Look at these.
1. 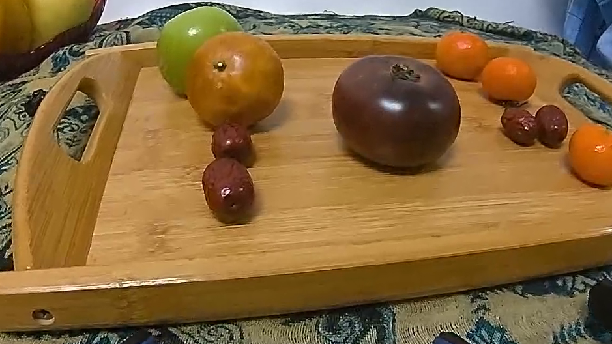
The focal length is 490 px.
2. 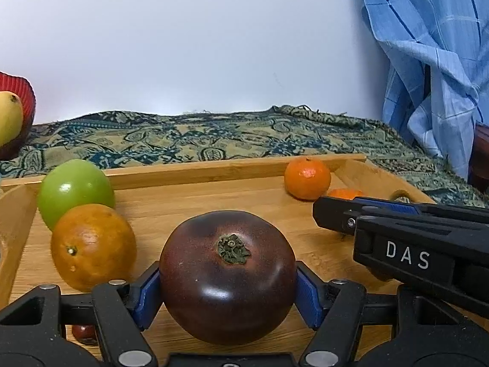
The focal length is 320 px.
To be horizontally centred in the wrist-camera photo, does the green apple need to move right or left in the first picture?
Right
